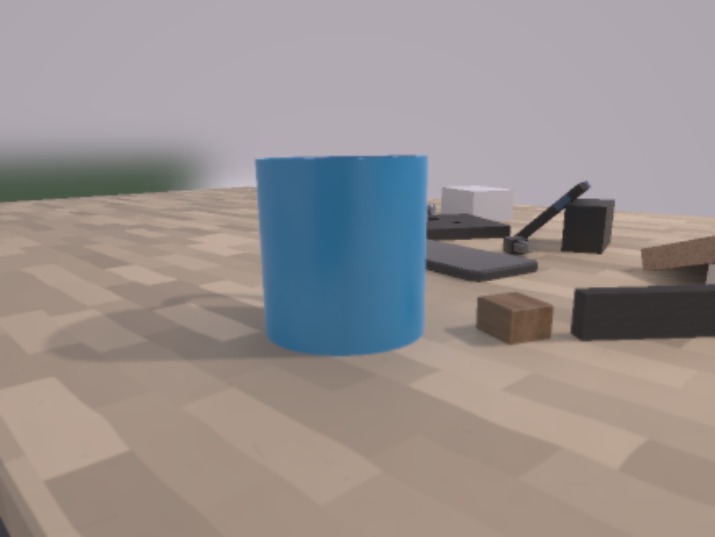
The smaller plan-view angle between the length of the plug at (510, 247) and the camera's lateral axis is 78°.
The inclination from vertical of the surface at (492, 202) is 0°.
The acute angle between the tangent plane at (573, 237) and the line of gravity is 0°.
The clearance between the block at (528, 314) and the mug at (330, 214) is 27 millimeters.
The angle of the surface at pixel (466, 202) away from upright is 0°.
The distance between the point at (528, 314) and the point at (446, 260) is 171 millimeters.
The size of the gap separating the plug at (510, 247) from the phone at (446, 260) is 29 millimeters.
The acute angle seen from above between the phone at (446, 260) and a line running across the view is 57°.
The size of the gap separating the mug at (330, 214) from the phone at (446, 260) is 93 millimeters.
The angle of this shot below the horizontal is 12°.
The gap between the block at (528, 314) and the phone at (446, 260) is 96 millimeters.
